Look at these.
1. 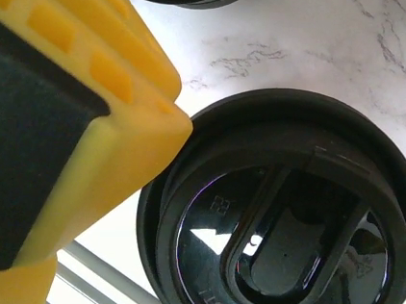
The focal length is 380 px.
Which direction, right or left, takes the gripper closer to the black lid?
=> Right.
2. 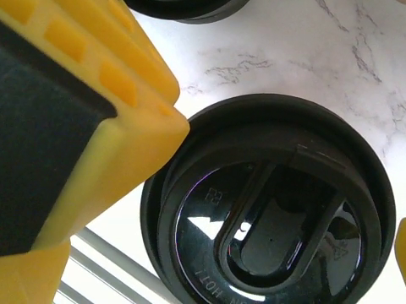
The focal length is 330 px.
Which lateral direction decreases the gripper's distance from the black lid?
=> Right.
